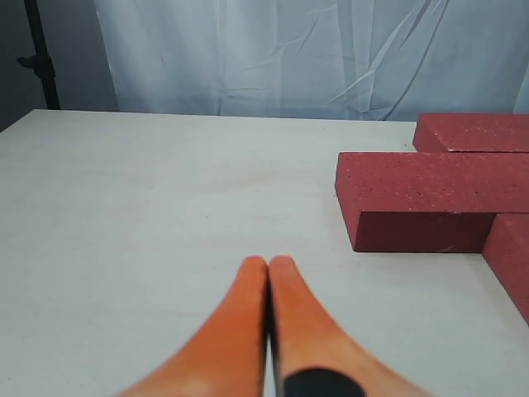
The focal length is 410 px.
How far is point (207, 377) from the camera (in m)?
0.063
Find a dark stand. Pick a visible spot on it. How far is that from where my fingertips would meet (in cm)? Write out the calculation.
Where the fingertips would meet: pixel (268, 288), depth ≈ 12.0 cm
Dark stand: pixel (37, 59), depth ≈ 72.7 cm
Ahead = object depth − fingertip depth = 72.7 − 12.0 = 60.7 cm
Right of the fingertips ≈ -40.1 cm
Down from the fingertips ≈ -24.5 cm
Straight-line distance = √(ahead² + right² + down²) = √(60.7² + (-40.1)² + (-24.5)²) = 76.8 cm
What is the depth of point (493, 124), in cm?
55.9
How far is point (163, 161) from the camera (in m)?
0.554
